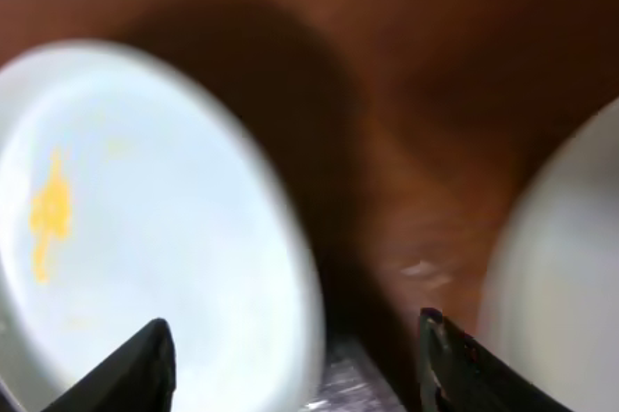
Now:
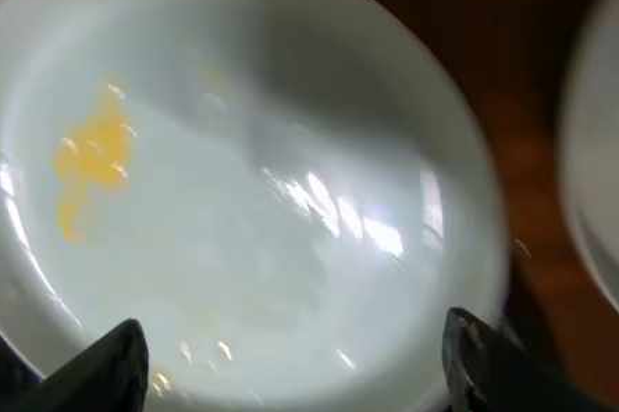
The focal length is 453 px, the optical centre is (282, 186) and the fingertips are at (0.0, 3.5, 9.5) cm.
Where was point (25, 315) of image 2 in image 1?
[12, 349]
